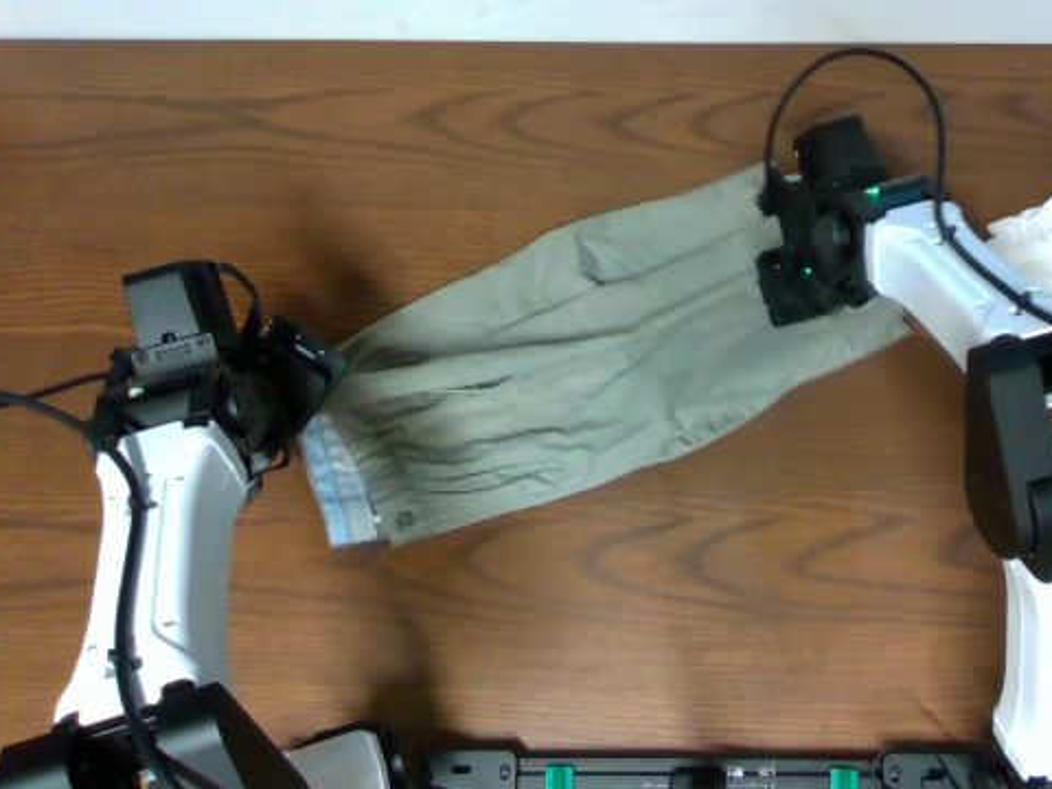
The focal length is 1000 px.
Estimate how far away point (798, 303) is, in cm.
88.4
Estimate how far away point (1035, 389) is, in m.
0.530
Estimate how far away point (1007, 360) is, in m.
0.531
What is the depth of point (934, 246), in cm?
64.8
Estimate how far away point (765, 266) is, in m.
0.882
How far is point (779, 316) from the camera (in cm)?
87.8
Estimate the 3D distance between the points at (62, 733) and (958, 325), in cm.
50.4
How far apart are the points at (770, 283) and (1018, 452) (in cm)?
38.0
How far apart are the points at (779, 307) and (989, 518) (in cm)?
34.6
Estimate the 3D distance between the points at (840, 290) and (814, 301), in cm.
4.6
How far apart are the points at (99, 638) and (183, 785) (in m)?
0.085
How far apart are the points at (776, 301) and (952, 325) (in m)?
0.277
